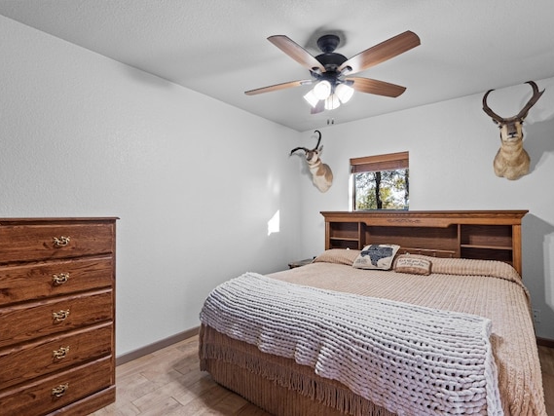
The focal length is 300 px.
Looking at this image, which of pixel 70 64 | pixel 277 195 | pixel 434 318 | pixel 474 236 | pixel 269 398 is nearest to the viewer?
pixel 434 318

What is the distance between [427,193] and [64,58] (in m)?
3.84

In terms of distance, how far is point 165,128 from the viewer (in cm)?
297

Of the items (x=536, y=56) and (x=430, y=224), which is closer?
(x=536, y=56)

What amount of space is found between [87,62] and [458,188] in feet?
12.7

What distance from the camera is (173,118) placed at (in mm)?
3051

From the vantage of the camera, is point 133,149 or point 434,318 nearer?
point 434,318

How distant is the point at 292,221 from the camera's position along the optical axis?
182 inches

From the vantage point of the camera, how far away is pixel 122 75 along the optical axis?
265 cm

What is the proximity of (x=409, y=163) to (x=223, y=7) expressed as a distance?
111 inches

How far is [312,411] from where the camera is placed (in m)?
1.71

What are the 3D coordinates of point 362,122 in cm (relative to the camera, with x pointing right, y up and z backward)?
(119, 119, -416)

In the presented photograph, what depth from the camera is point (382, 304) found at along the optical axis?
181 cm

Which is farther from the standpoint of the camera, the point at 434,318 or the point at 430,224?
the point at 430,224

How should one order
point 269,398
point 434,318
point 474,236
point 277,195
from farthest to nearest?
point 277,195 → point 474,236 → point 269,398 → point 434,318

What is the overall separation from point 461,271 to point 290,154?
271cm

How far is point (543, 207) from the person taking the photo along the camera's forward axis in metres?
2.93

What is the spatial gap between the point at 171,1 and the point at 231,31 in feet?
1.45

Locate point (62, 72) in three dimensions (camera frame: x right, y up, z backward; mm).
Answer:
(-1648, 1043, -2310)

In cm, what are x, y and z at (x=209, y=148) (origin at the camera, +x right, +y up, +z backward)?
(-76, 68, -342)

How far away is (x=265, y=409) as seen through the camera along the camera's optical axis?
196 cm

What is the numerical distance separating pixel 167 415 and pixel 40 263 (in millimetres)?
1236

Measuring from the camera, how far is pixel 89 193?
96.6 inches
